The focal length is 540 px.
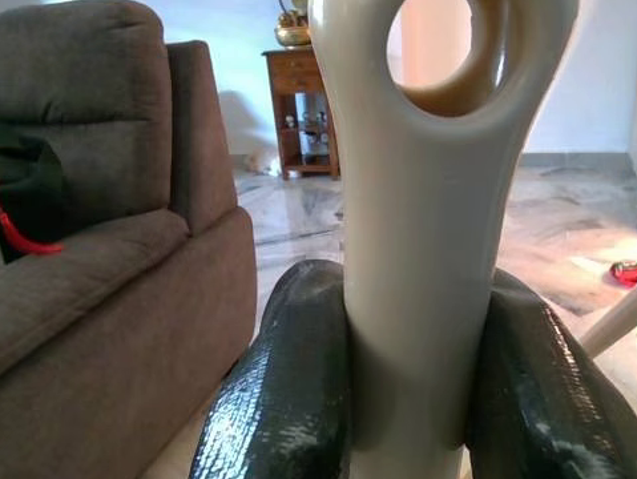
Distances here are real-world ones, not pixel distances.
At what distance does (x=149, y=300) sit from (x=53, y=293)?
0.156 m

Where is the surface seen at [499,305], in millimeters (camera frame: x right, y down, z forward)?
(27, 10, 78)

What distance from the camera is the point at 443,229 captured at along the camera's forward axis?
6.5 cm

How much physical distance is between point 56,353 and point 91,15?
0.558 m

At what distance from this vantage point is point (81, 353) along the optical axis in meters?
0.858

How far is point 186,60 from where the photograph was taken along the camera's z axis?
1.072 m

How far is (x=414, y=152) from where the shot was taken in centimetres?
6.1

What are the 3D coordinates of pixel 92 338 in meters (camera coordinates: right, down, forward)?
(-0.351, 0.154, 0.869)

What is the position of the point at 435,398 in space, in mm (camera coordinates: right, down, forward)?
(17, 23, 76)

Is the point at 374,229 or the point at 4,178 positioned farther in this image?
the point at 4,178

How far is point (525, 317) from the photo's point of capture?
0.075 meters

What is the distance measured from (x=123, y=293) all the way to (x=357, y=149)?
0.913 m

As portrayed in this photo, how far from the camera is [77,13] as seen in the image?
95.3cm

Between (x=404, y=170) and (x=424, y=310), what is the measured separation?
0.72 inches

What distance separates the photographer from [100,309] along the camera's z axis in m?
0.881

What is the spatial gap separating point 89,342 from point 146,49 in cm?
50.6

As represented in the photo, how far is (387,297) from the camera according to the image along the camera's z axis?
70mm

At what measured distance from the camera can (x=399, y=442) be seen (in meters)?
0.081

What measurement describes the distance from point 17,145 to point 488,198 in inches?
41.02

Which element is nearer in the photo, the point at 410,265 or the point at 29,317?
the point at 410,265
